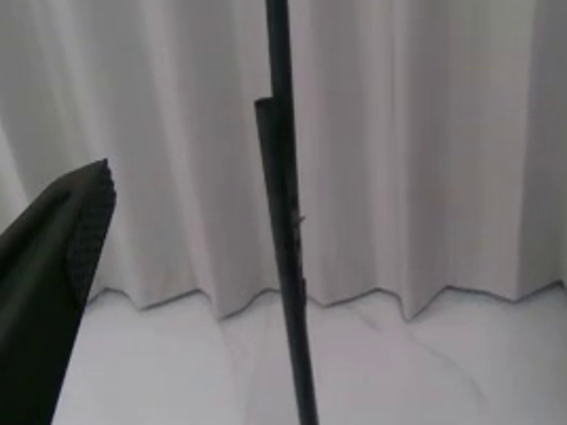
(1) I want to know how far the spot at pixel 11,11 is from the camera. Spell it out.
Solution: One hundred twenty-nine centimetres.
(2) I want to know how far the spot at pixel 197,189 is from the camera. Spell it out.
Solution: One hundred forty-four centimetres.
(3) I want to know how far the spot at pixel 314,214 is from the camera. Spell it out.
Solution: One hundred forty-six centimetres.
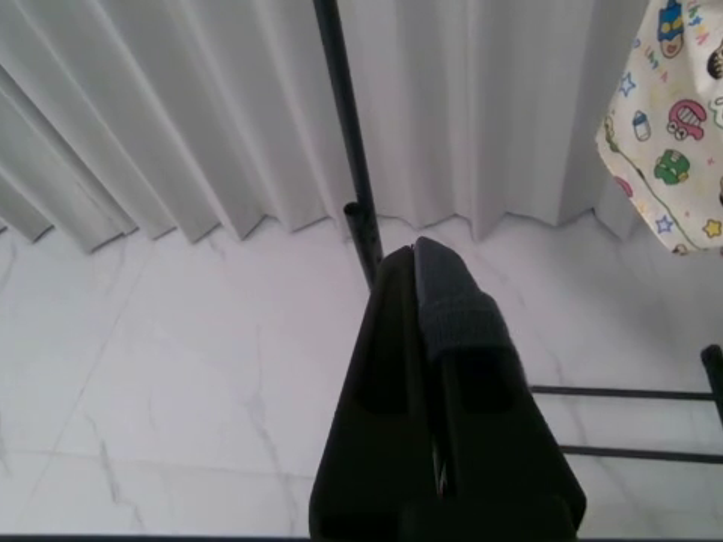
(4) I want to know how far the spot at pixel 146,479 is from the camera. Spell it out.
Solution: One hundred twenty-one centimetres.
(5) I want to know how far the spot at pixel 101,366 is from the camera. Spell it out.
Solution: One hundred forty-three centimetres.
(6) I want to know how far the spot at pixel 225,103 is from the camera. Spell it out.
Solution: One hundred twenty-nine centimetres.
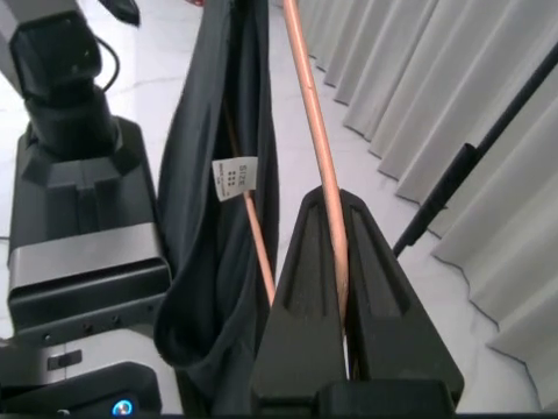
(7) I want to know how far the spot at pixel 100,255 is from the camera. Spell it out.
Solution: Forty centimetres.
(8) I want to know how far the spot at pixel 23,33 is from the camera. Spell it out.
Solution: Thirty-six centimetres.
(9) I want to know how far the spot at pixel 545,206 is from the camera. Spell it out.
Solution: One hundred nineteen centimetres.
